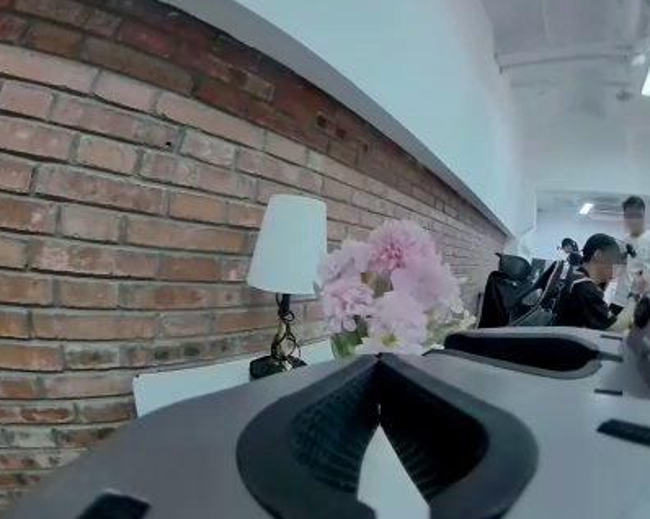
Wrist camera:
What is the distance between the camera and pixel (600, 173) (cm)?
182.2 centimetres
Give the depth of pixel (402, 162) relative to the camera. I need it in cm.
88.5 centimetres
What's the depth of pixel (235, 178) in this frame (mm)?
509 millimetres
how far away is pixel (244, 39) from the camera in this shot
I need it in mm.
390 millimetres
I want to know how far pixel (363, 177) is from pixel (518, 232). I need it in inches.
123.2 inches
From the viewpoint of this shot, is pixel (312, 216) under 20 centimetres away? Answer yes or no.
no
